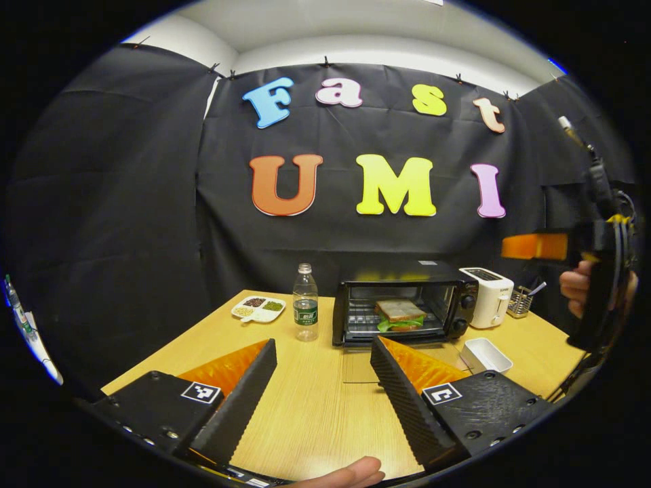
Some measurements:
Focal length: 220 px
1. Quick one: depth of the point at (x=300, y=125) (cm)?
About 82.4 cm from the camera.
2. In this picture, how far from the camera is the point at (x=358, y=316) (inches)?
About 20.8 in.
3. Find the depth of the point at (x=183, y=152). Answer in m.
Somewhere near 0.686 m.
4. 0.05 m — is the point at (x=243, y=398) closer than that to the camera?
no
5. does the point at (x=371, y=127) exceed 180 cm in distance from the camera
no
